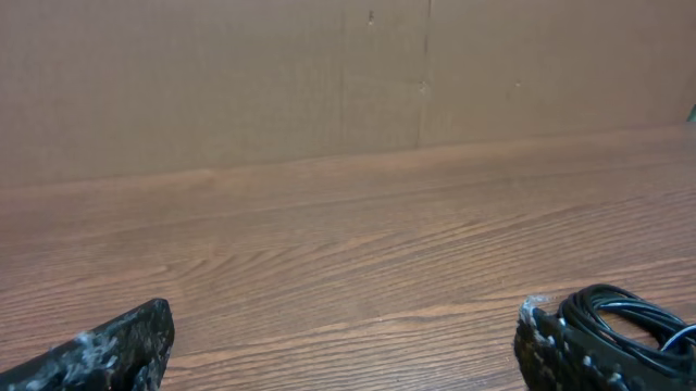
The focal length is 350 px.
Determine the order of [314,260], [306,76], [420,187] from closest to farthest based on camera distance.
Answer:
[314,260] → [420,187] → [306,76]

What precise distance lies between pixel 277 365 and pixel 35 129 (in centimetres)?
52.1

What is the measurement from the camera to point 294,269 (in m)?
0.37

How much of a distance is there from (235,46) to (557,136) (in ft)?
2.10

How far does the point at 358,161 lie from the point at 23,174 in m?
0.52

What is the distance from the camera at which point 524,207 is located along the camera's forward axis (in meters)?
0.48

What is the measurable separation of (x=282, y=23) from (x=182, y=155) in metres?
0.27

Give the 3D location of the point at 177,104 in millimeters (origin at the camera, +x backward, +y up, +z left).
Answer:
(-543, 141, 265)

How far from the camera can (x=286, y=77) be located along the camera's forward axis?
22.18 inches

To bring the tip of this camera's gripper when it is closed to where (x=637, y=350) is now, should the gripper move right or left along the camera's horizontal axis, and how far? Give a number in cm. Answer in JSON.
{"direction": "right", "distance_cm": 21.1}

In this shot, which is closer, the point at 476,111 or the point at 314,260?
the point at 314,260

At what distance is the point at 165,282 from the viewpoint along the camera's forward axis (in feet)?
1.16

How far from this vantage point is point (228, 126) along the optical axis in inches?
22.67

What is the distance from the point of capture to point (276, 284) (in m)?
0.35

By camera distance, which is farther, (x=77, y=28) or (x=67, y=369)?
(x=77, y=28)

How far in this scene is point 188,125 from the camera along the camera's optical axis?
0.56m

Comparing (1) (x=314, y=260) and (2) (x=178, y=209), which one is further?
(2) (x=178, y=209)

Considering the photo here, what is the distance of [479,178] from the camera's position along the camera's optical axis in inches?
21.86

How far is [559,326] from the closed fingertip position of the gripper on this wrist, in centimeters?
5.1

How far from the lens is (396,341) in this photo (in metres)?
0.29

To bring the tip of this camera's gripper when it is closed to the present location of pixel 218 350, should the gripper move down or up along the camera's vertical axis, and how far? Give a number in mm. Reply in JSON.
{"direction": "down", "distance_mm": 91}

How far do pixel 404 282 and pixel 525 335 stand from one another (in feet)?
0.88

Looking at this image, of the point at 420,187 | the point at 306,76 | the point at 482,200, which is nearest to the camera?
the point at 482,200

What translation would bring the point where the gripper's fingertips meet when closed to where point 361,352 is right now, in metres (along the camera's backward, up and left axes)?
(-0.188, -0.092, -0.011)

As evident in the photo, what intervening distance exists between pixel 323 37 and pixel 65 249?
1.463ft

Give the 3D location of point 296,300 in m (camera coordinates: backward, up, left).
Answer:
(-0.334, -0.098, 0.050)

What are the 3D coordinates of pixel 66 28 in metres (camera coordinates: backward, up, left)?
(-0.467, 0.224, 0.377)
